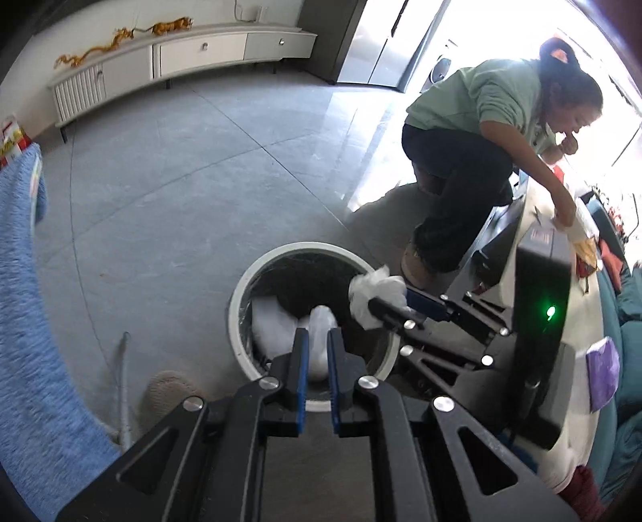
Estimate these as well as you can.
Pixel column 484, row 356 is how far from the camera? -> 11.1 centimetres
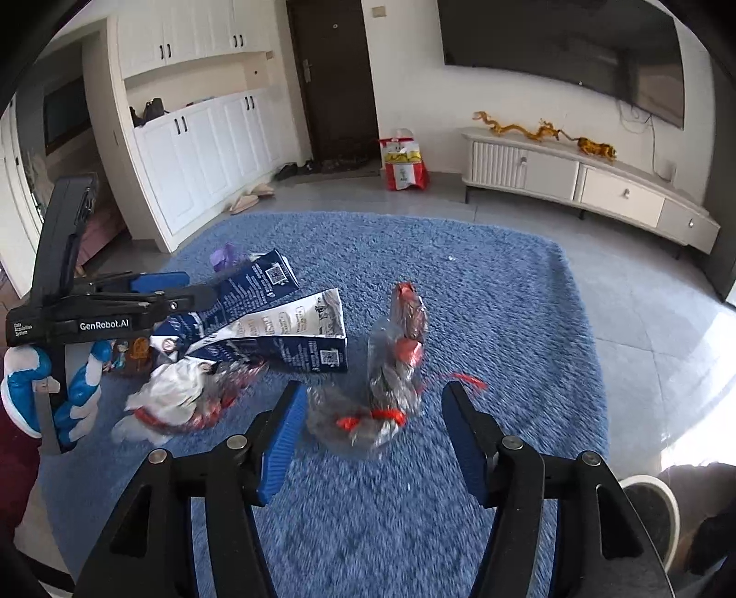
Pixel column 265, row 191 is how far from the camera? -> 195.4 centimetres
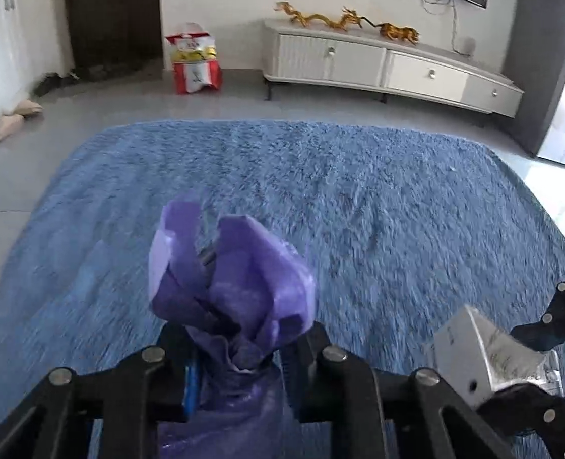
Pixel column 130, row 44 is how far from the camera? -> 192.3 centimetres
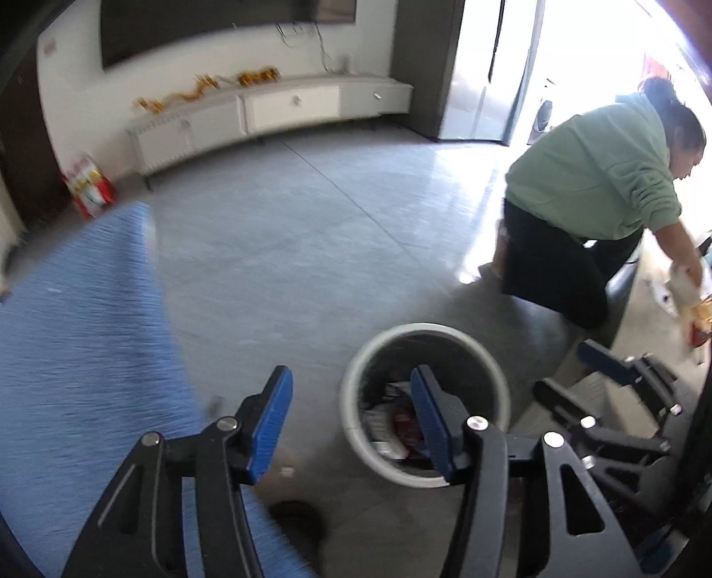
Pixel column 347, row 313 is how far from the camera? -> 73.5 centimetres
